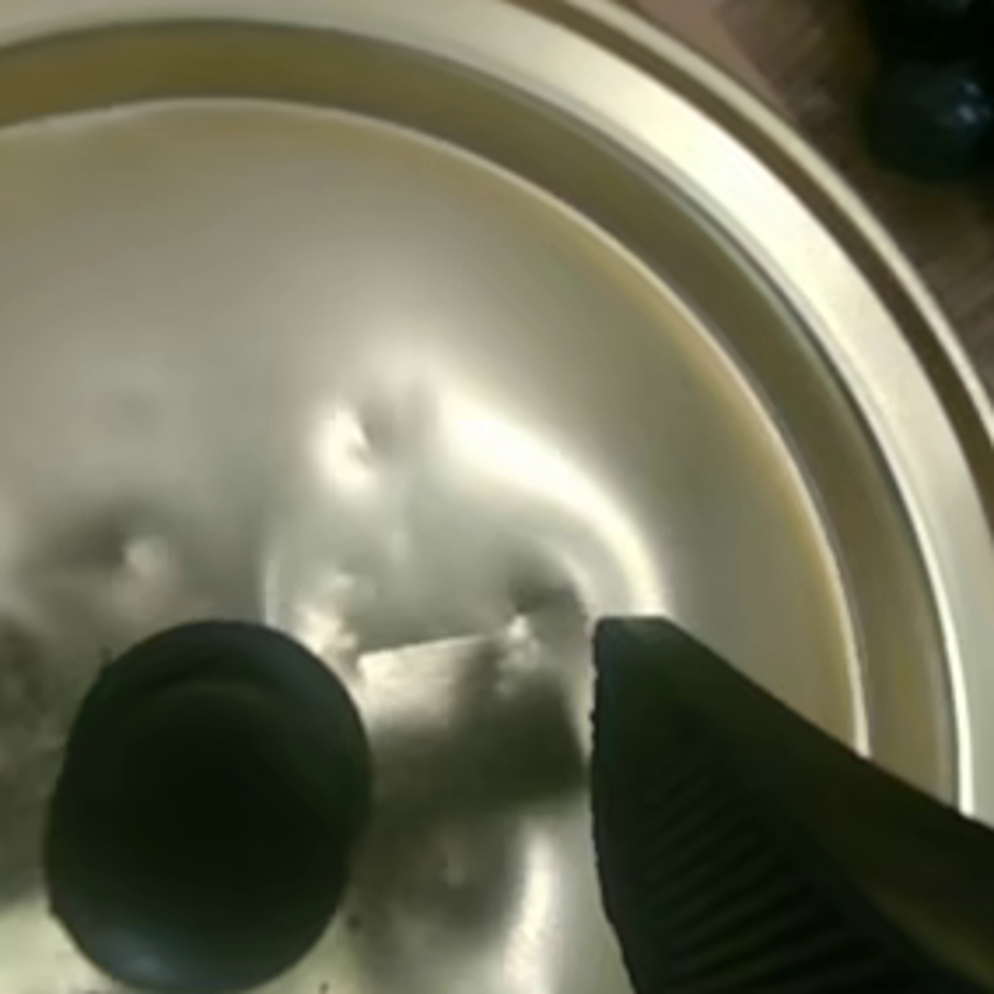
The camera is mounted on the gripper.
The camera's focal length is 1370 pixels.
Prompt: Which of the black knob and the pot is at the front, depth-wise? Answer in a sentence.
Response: Depth-wise, of the black knob and the pot, the nearer is the black knob.

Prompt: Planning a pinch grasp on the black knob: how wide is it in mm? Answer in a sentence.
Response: The estimated width of the black knob is 23 mm.

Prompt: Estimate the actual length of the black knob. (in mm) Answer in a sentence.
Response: The object referred to as the black knob is roughly 33 mm long.

